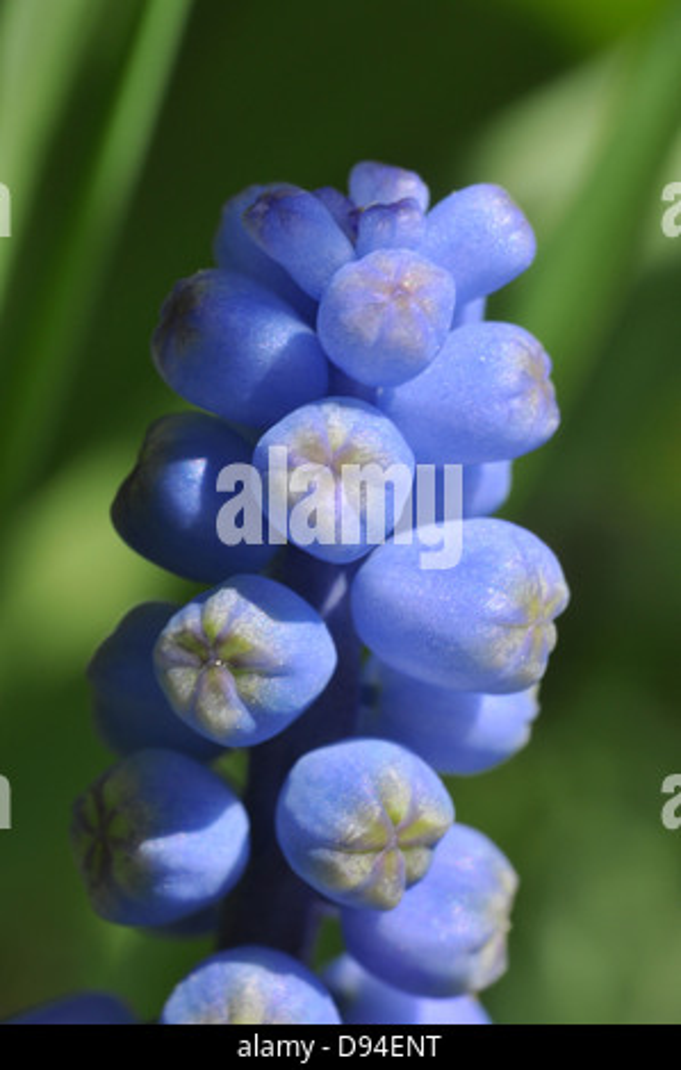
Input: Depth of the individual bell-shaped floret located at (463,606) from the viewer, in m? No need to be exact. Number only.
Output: 0.06
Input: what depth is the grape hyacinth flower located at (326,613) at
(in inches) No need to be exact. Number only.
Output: 2
